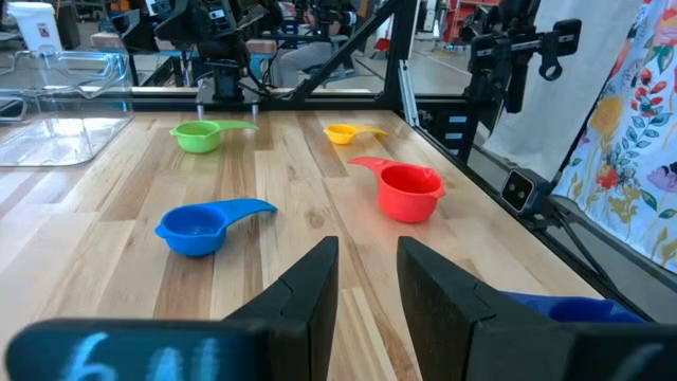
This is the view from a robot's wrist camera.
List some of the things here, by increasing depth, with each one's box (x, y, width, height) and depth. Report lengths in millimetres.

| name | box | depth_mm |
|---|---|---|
| dark blue plastic object | [505, 292, 140, 31] | 245 |
| dark blue plastic object | [155, 199, 122, 58] | 345 |
| red measuring cup | [348, 157, 97, 66] | 382 |
| green measuring cup | [170, 121, 88, 32] | 507 |
| yellow measuring cup | [324, 124, 64, 20] | 610 |
| floral curtain | [554, 0, 123, 272] | 1925 |

